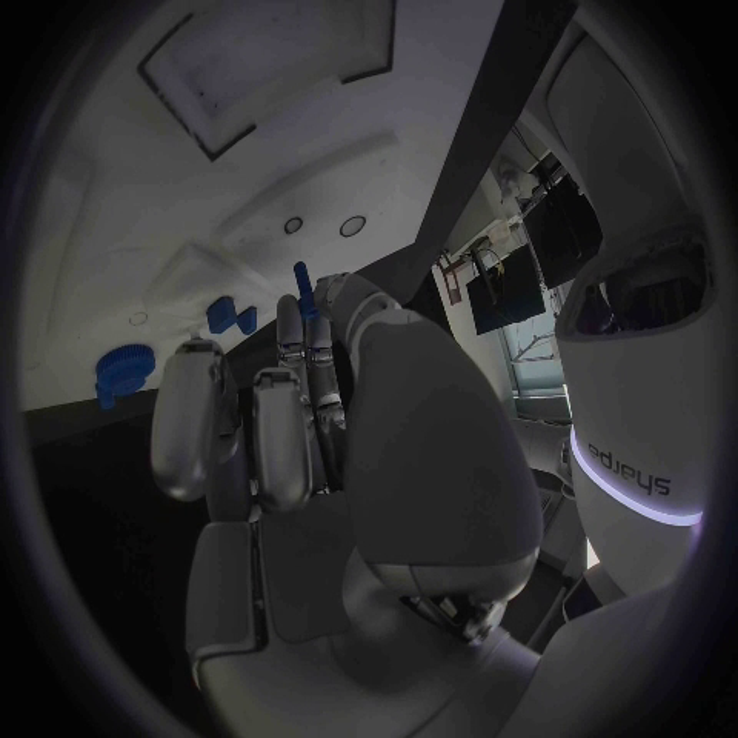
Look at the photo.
Figure out whether the spot at (222,232) or the spot at (242,289) is nearer the camera. Answer: the spot at (222,232)
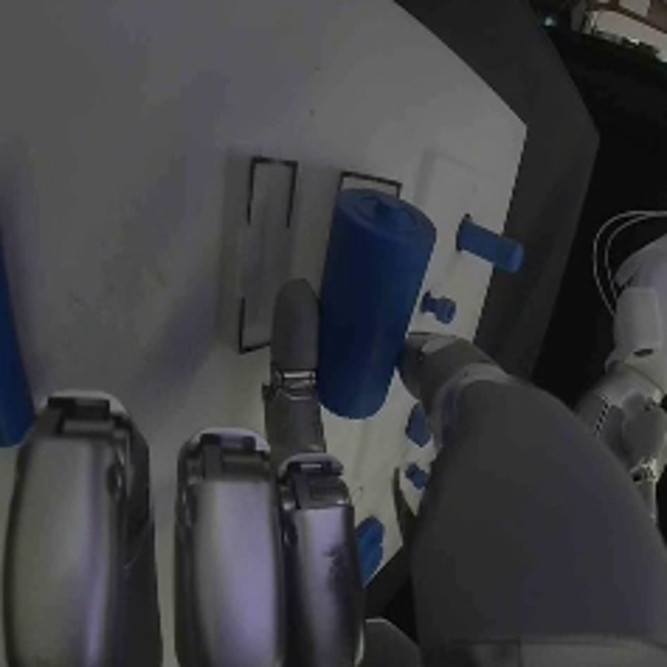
Figure out whether the spot at (657,339) or the spot at (173,18) is nearer the camera. Answer: the spot at (173,18)
